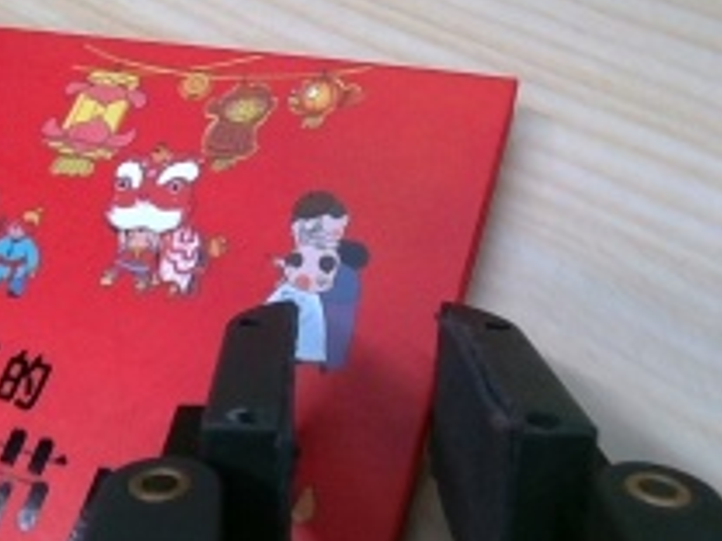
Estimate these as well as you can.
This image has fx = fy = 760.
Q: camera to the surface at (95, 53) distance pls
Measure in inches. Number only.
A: 5.9
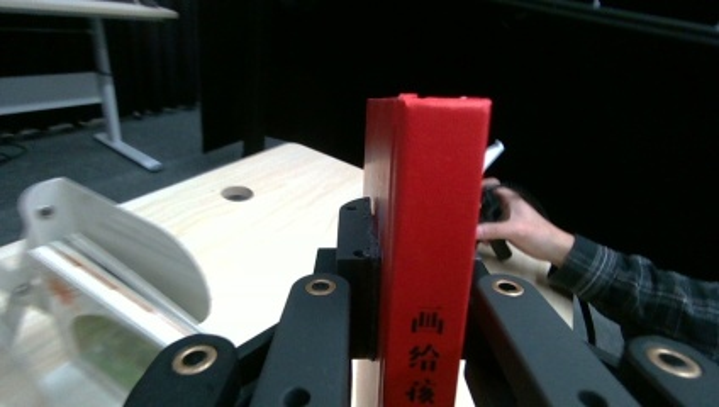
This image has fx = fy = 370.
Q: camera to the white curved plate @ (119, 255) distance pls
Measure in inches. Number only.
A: 9.9
